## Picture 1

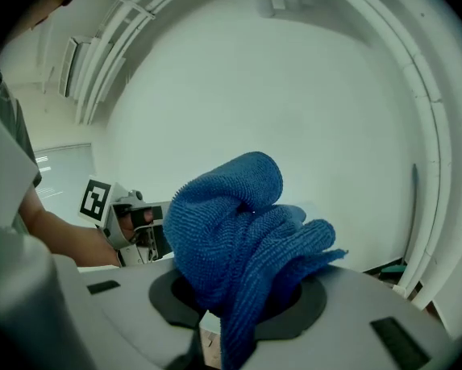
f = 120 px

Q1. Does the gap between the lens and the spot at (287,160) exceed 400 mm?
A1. Yes.

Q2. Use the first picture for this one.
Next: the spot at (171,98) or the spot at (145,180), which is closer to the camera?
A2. The spot at (171,98).

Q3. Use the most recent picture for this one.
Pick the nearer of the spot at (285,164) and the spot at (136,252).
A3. The spot at (136,252).

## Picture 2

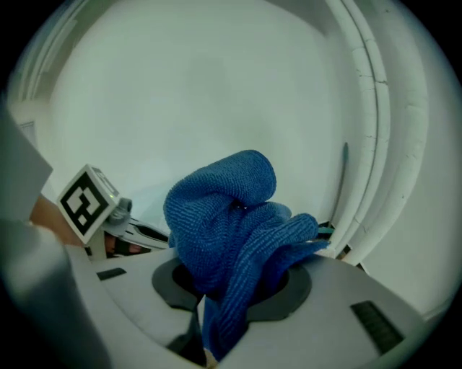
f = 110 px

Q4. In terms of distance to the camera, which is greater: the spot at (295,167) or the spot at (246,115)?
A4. The spot at (295,167).

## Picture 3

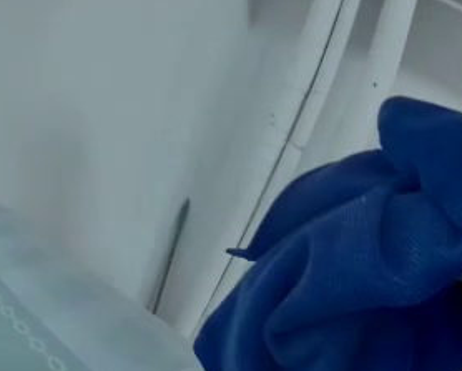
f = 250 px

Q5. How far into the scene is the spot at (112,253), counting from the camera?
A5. Approx. 733 mm.

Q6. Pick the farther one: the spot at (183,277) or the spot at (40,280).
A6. The spot at (183,277).

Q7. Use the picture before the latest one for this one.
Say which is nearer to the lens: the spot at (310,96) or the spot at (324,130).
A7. The spot at (310,96).

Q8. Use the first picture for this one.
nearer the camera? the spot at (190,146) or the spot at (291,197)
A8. The spot at (291,197).

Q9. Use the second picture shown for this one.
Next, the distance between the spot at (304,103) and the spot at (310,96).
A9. Approx. 65 mm.

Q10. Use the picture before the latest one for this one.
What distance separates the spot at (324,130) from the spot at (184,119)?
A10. Approx. 800 mm.

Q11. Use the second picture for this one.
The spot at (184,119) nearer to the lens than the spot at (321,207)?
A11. Yes.

